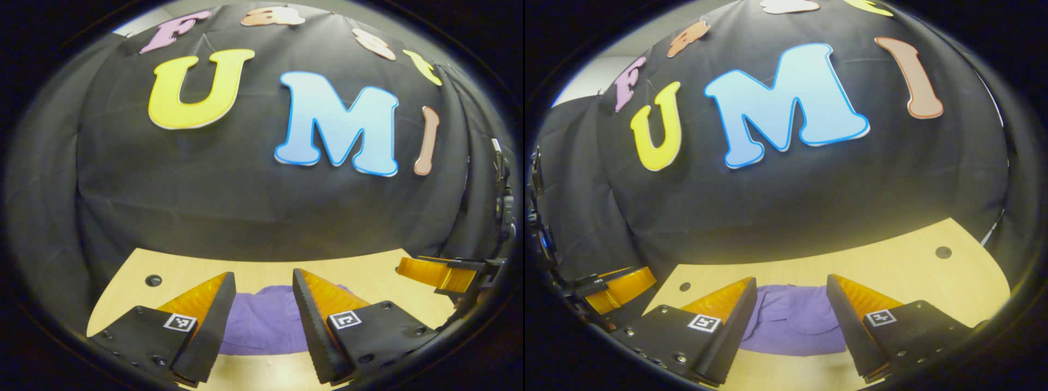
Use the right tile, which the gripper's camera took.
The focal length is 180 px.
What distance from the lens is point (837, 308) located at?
99 mm

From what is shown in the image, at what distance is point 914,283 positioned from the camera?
0.278m

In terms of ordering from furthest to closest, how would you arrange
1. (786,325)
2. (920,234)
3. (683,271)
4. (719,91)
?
(683,271), (920,234), (719,91), (786,325)

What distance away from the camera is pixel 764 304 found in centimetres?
35.9

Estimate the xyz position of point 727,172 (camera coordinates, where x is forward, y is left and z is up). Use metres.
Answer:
(0.447, 0.158, 0.073)

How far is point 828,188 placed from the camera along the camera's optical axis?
17.04 inches

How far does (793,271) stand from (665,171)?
548 mm

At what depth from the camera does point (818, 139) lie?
0.381 m

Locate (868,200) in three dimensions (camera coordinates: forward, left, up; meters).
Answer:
(0.436, -0.223, -0.015)

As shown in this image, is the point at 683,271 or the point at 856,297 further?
the point at 683,271

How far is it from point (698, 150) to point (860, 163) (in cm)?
43.2

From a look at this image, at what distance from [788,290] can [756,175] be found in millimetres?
340

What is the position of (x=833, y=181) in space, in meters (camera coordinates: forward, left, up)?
(0.424, -0.119, 0.041)

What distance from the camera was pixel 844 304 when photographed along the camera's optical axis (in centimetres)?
8.8

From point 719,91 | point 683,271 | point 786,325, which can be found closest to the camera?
point 786,325

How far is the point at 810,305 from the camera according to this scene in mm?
315

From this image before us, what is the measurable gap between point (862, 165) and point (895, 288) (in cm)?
35.0

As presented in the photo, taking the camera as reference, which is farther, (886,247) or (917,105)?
(886,247)

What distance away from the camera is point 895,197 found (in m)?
0.421

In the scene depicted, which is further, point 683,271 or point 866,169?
point 683,271

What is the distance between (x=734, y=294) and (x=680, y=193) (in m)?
0.504

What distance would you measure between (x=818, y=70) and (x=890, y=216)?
1.601ft

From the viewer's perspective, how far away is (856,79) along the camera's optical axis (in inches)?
12.07
